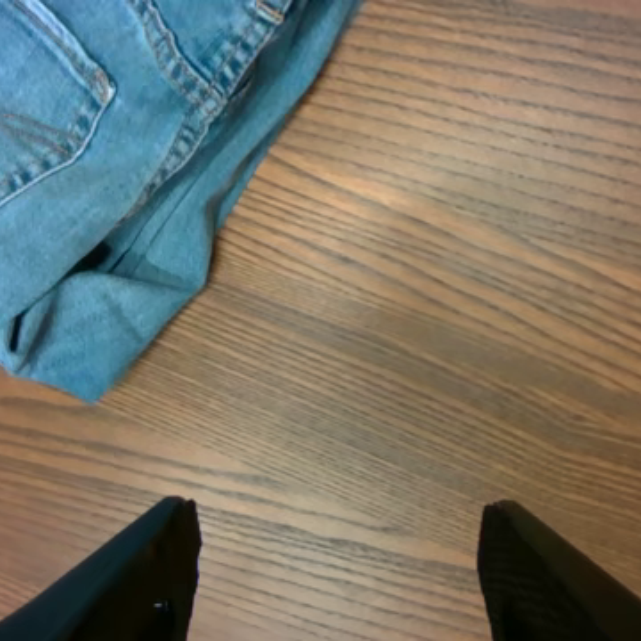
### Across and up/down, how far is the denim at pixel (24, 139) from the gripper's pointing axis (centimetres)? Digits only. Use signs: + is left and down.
15.9, -3.3

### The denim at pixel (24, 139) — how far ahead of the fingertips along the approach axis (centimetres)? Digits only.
22.7

